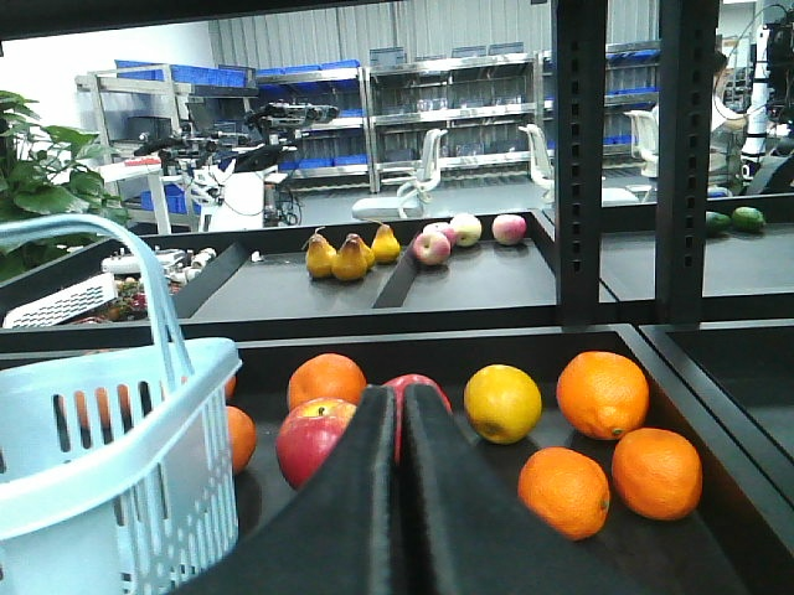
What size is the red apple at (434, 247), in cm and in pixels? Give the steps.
Actual size ≈ 8.6 cm
Endpoints: (412, 247), (450, 247)
Size in the image = 450 - 412 = 38 px
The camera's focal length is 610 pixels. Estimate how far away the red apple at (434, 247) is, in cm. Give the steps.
Depth = focal length · actual size / size in the image = 610 · 8.6 / 38 = 138.1 cm
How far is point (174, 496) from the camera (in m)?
0.357
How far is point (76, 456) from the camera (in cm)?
53.1
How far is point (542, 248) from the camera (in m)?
1.381
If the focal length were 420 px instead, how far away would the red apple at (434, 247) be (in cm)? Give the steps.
Depth = focal length · actual size / size in the image = 420 · 8.6 / 38 = 95.1 cm
